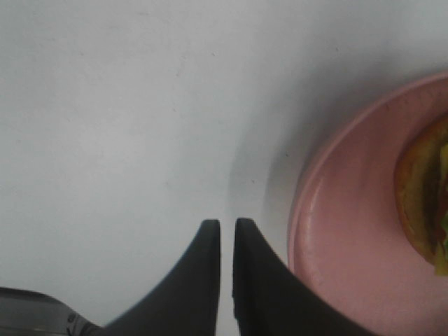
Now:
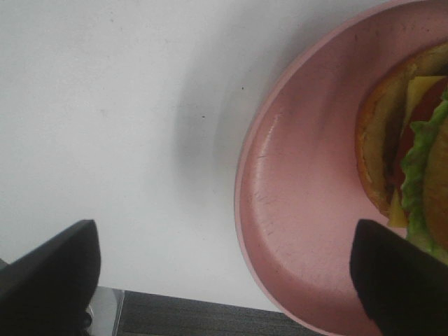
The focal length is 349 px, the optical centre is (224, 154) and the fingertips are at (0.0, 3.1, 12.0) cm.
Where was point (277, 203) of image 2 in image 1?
[326, 255]
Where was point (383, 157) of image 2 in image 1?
[423, 212]
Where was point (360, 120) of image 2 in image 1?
[399, 178]
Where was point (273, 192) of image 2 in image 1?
[322, 247]
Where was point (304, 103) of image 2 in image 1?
[345, 166]
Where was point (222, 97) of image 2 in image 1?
[269, 164]
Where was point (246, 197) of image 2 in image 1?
[297, 251]
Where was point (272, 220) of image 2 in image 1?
[322, 271]
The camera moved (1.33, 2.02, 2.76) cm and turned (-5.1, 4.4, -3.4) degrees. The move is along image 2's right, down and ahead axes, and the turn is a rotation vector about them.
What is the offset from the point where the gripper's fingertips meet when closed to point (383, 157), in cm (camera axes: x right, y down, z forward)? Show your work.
Same point in image 1: (423, 212)
Lens distortion: small
Corrected for the turn = (423, 212) rotated by (5.1, -4.4, 3.4) degrees = (384, 189)
Disparity in y = 189 − 157 = 32 px
Pixels from centre = 189 − 154 = 35 px
Depth = (focal length × move down − pixels from centre × move ahead) / disparity = (349 × 2.02 − 35 × 2.76) / 32 = (704.98 − 96.6) / 32 = 608.38 / 32 = 19.0 cm
Right of the camera = (x − centre x) × depth / focal length = (383 − 224) × 19.0 / 349 = 8.7 cm
Down from the camera = (y − centre y) × depth / focal length = (157 − 154) × 19.0 / 349 = 0.2 cm
From the fingertips = (right, down, depth) − fingertips = (8.7, 0.2, 19.0) − (0.0, 3.1, 12.0) = (8.7, -2.9, 7.0) cm
Between the fingers? no
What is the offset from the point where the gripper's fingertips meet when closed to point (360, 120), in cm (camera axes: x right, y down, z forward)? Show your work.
Same point in image 1: (399, 178)
Lens distortion: small
Corrected for the turn = (399, 178) rotated by (5.1, -4.4, 3.4) degrees = (365, 156)
Disparity in y = 156 − 120 = 36 px
Pixels from centre = 156 − 154 = 2 px
Depth = (focal length × move down − pixels from centre × move ahead) / disparity = (349 × 2.02 − 2 × 2.76) / 36 = (704.98 − 5.52) / 36 = 699.46 / 36 = 19.4 cm
Right of the camera = (x − centre x) × depth / focal length = (360 − 224) × 19.4 / 349 = 7.6 cm
Down from the camera = (y − centre y) × depth / focal length = (120 − 154) × 19.4 / 349 = -1.9 cm
From the fingertips = (right, down, depth) − fingertips = (7.6, -1.9, 19.4) − (0.0, 3.1, 12.0) = (7.6, -5.0, 7.4) cm
Between the fingers? no
